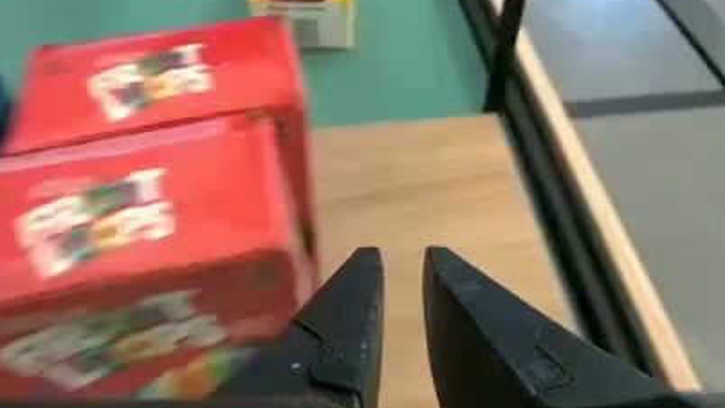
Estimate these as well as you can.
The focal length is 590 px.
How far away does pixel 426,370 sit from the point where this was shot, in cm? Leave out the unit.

23.2

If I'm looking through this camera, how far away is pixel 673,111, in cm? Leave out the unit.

162.0

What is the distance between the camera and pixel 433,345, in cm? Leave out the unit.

9.5

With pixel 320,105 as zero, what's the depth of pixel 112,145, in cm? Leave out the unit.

-26.3

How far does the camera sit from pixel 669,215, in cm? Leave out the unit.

137.7

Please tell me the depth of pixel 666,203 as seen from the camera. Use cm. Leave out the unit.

140.2

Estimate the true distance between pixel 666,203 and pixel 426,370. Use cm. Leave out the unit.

136.5

